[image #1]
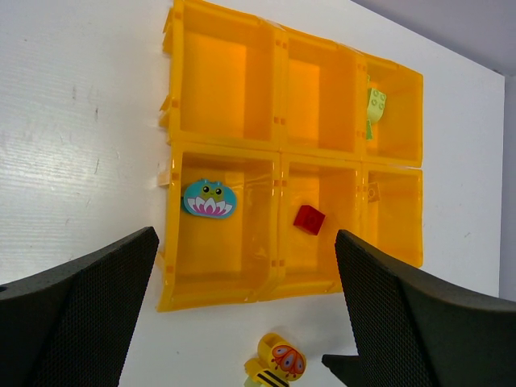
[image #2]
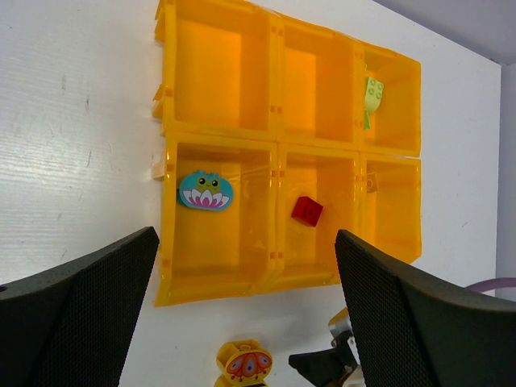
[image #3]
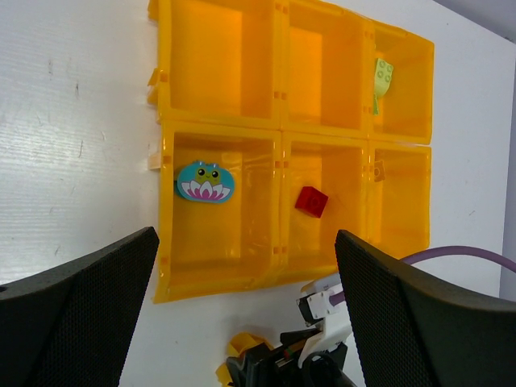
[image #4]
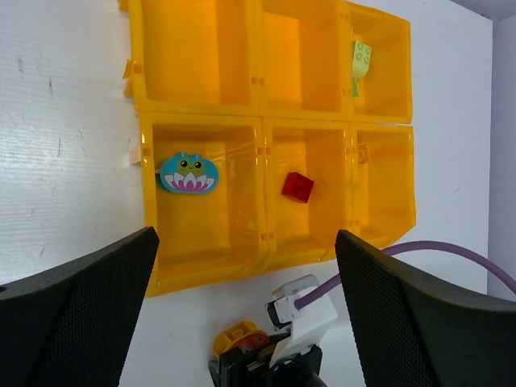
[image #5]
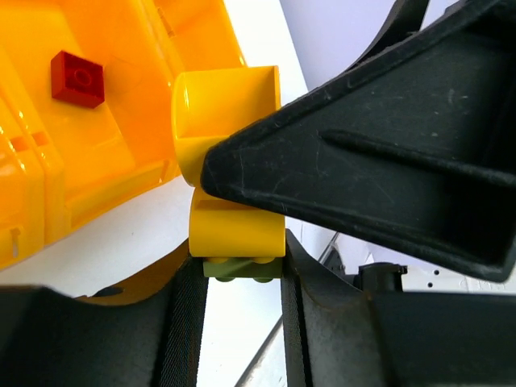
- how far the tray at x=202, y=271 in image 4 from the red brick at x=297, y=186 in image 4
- Estimated: 16.2 centimeters.
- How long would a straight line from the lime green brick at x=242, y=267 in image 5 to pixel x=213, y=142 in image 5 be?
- Approximately 5.3 centimeters.
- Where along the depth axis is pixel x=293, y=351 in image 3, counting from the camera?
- I'd say 29.5 centimeters.
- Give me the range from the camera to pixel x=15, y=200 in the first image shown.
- It's about 30.9 centimeters away.
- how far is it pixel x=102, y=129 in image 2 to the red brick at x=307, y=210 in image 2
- I'd say 26.5 centimeters.
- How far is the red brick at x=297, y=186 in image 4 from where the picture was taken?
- It's 40.9 centimeters away.
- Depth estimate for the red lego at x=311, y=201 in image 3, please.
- Estimated at 40.7 centimeters.
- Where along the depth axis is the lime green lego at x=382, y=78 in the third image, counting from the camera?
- Its depth is about 45.7 centimeters.
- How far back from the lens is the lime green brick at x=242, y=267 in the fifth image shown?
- Maybe 11.9 centimeters.
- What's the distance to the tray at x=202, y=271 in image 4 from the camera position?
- It's about 33.4 centimeters away.
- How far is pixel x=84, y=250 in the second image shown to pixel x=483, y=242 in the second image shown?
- Estimated: 73.4 centimeters.
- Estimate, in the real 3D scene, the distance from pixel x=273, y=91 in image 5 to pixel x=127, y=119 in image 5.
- That's roughly 21.2 centimeters.
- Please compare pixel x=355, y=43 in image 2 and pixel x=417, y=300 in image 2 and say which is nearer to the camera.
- That would be pixel x=417, y=300 in image 2.
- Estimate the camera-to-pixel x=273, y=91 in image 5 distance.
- Looks like 9.6 centimeters.
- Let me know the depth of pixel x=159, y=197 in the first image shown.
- About 36.8 centimeters.
